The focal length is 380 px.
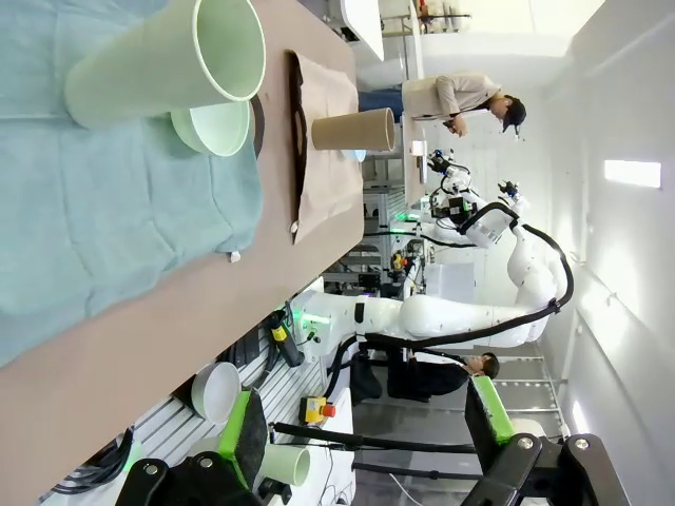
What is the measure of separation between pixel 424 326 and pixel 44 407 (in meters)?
0.854

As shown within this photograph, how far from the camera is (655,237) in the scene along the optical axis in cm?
220.8

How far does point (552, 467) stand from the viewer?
3.14 inches

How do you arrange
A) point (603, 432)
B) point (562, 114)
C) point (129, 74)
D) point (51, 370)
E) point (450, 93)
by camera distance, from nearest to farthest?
1. point (129, 74)
2. point (51, 370)
3. point (450, 93)
4. point (603, 432)
5. point (562, 114)

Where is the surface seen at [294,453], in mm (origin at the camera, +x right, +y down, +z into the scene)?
(-87, 400, 714)

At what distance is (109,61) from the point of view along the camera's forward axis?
20.4 centimetres

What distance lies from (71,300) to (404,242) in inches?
102.33

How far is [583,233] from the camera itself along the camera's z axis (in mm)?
3541

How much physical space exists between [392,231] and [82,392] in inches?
88.77

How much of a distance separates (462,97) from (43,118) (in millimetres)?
2409

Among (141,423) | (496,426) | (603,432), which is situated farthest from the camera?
(603,432)

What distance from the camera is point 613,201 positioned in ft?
9.515

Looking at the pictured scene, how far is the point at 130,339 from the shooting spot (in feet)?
1.119

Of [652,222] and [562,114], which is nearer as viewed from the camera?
[652,222]

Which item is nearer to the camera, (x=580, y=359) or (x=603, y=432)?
(x=603, y=432)

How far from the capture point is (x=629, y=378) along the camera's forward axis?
237.4 centimetres

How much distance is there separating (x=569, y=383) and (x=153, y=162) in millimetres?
4434

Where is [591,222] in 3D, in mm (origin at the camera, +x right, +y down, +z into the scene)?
(2644, -371, 3382)

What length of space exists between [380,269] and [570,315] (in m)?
2.664

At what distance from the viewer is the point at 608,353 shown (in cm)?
280.4

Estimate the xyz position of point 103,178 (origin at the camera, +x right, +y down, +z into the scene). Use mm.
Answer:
(-208, -71, 294)

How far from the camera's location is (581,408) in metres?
3.116

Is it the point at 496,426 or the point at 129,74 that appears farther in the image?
the point at 129,74
